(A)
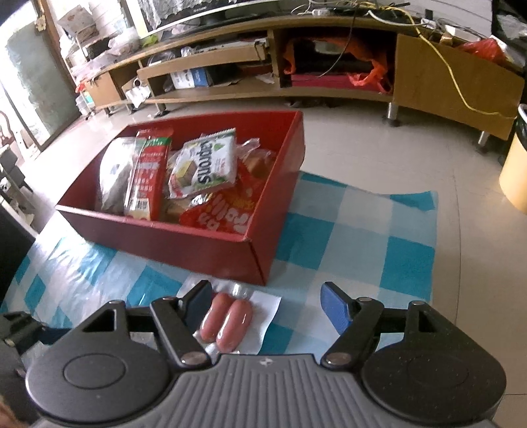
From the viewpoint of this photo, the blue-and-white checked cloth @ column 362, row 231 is 225 mm away.
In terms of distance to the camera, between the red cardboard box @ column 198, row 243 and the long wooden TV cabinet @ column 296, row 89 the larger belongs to the long wooden TV cabinet.
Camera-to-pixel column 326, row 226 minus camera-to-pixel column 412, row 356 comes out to 187 mm.
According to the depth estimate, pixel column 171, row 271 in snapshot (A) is 232 mm from the camera.
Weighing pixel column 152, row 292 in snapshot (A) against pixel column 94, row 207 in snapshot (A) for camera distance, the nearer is pixel column 152, row 292 in snapshot (A).
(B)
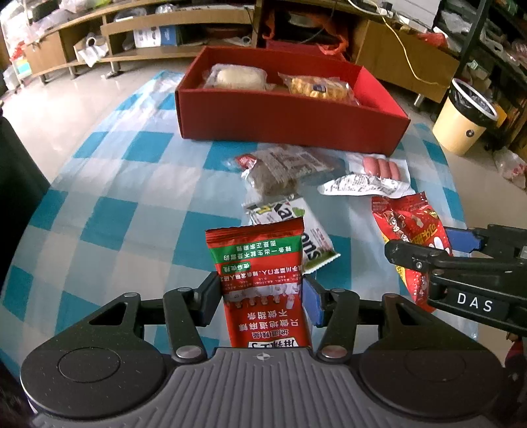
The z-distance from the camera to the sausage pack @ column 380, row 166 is 280 mm.
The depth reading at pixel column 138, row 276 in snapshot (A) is 234 mm.
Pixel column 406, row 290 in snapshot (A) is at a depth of 182 mm.
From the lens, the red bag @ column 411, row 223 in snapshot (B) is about 171 mm away.
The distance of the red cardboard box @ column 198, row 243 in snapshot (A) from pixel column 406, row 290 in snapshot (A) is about 175 mm.
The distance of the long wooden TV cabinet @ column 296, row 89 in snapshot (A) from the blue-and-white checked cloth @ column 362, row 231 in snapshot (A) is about 730 mm.
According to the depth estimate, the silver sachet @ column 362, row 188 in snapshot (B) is 230 mm from the camera.
